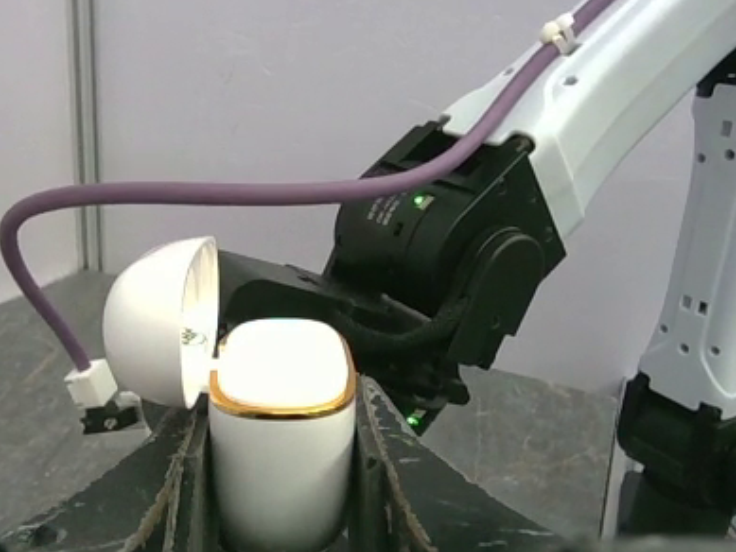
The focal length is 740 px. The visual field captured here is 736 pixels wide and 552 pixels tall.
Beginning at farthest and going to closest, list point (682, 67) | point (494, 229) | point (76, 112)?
point (76, 112) → point (682, 67) → point (494, 229)

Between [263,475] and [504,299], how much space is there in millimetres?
185

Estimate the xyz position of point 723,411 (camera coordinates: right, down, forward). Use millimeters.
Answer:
(213, 82, 463)

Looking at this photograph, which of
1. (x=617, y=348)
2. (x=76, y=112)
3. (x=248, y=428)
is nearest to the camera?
(x=248, y=428)

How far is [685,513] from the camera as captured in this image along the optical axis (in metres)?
0.508

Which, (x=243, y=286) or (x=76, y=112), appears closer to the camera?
(x=243, y=286)

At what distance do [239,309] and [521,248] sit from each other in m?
0.104

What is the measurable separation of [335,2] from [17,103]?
40.4cm

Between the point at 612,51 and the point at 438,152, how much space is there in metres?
0.077

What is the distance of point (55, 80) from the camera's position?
3.043 feet

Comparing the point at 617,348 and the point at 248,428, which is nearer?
the point at 248,428

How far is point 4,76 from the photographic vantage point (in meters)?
0.847

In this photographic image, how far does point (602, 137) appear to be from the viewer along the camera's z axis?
0.305m

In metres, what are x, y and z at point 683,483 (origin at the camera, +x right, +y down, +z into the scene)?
(0.202, 0.134, 0.492)

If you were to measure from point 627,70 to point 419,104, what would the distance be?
53.9cm

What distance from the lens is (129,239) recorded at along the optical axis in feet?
3.346

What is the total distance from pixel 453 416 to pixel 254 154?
1.344 ft

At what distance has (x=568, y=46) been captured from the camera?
0.317 metres

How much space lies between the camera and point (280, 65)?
2.865ft

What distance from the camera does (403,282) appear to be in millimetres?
282

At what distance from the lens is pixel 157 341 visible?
11.5 cm

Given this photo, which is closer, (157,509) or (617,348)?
(157,509)

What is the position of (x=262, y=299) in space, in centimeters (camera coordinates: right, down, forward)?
(-3.6, 0.8, 24.5)
